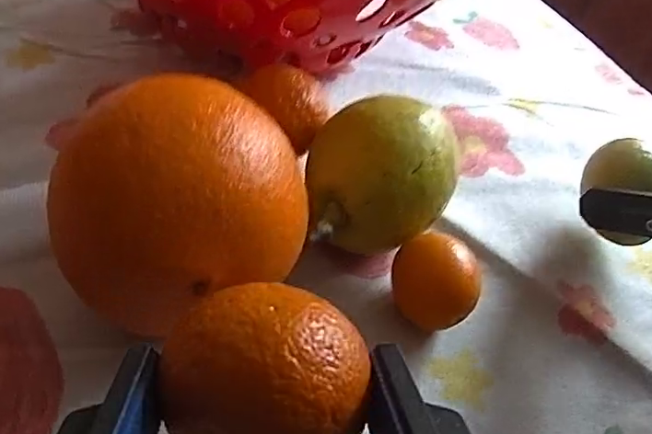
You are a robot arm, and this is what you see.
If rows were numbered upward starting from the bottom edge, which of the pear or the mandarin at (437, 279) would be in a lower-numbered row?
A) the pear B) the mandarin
B)
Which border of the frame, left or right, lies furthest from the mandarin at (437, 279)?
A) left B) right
A)
